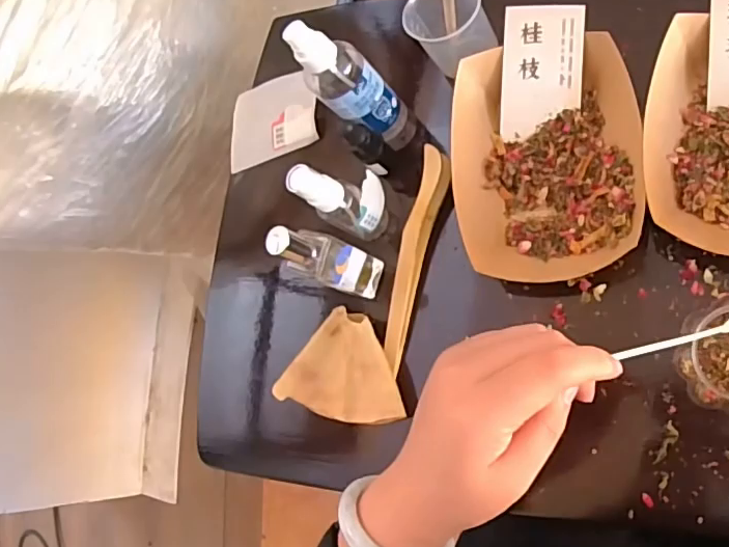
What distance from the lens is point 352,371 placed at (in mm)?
440

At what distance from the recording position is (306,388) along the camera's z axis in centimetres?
45.9

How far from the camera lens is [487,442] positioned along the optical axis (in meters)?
0.243

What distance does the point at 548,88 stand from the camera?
1.360 feet

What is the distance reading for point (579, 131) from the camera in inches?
15.93

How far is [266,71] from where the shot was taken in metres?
0.568

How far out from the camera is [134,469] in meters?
1.402
